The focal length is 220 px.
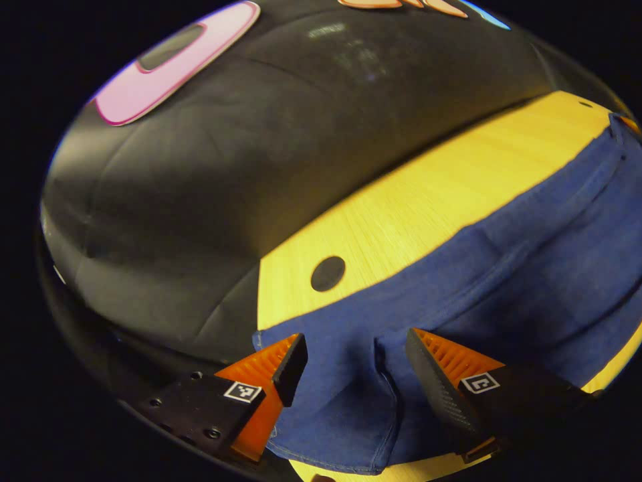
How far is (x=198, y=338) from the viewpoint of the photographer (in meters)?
0.434

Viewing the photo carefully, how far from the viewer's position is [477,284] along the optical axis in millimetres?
129

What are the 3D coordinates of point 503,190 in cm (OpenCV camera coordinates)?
(19.9, -6.7, 16.6)

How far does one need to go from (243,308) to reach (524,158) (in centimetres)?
59.8

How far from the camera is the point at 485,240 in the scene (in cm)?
14.8

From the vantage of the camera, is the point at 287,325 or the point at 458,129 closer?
the point at 287,325

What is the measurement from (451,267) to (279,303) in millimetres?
219

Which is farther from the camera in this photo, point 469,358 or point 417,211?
point 417,211

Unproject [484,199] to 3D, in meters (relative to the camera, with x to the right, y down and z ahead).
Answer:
(0.175, -0.054, 0.179)

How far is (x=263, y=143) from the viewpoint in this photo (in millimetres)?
253

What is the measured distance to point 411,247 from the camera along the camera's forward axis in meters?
0.204

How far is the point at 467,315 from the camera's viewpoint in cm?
12.0

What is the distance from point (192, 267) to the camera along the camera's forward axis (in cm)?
36.3

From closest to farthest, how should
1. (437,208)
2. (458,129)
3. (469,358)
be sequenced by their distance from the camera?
1. (469,358)
2. (437,208)
3. (458,129)

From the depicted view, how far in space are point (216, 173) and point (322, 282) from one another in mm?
223

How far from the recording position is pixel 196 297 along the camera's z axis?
1.315 feet

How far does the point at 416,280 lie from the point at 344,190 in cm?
21.8

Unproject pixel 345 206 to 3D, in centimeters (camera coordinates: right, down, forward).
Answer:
(3.8, -6.2, 33.1)

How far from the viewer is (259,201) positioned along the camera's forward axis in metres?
0.316

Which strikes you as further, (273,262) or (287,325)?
(273,262)

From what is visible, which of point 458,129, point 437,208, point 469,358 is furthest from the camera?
point 458,129

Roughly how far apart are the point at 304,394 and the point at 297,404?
17mm

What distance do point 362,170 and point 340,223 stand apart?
0.345ft
